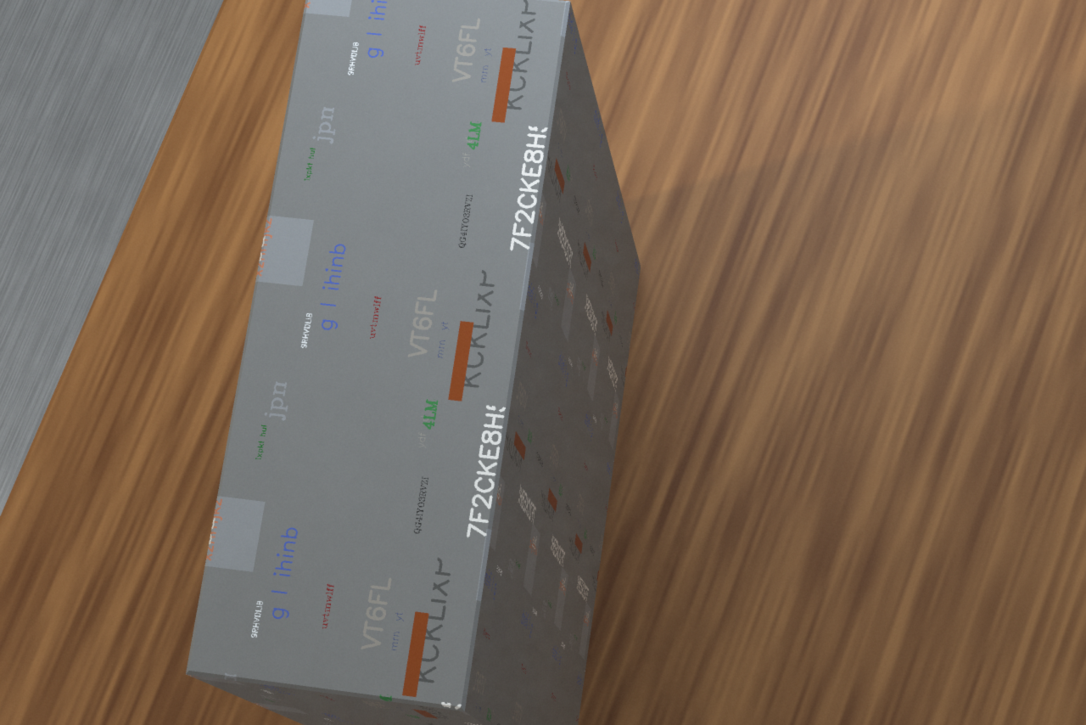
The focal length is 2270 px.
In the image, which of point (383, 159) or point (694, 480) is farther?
point (694, 480)

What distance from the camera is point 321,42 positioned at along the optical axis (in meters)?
0.52

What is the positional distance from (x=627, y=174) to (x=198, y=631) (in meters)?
0.28

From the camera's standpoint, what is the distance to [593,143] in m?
0.58

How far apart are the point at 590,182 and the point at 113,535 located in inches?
8.90

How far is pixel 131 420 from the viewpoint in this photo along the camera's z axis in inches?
28.70

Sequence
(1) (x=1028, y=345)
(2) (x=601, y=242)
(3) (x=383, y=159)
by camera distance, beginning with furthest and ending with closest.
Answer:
(1) (x=1028, y=345) → (2) (x=601, y=242) → (3) (x=383, y=159)

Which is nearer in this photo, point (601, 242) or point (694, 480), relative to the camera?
point (601, 242)

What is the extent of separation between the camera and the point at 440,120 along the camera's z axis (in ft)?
1.69

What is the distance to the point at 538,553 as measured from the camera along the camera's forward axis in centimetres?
56.4

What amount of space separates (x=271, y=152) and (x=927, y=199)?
0.702ft

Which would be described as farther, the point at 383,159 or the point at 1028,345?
the point at 1028,345

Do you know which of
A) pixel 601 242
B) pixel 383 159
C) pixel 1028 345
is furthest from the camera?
pixel 1028 345

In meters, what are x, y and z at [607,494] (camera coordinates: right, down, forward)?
(0.020, 0.041, 0.699)

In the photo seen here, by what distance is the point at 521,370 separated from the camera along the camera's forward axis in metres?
0.51

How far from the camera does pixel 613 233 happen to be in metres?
0.64

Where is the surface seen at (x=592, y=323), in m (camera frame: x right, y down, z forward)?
(0.014, -0.011, 0.619)

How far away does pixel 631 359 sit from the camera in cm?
71.4

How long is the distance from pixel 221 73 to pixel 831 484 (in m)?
0.24

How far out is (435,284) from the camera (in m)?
0.50

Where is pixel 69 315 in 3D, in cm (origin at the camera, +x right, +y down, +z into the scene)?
(-29.0, -2.9, 138.6)

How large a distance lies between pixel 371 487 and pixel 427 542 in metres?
0.02

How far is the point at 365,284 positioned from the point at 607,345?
0.529 ft
